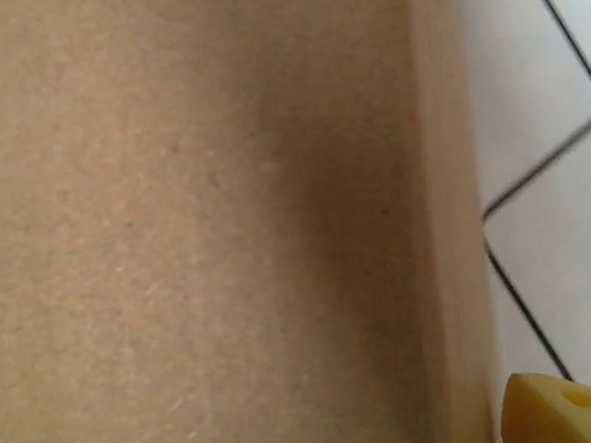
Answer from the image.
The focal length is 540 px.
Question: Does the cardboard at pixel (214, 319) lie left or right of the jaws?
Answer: left

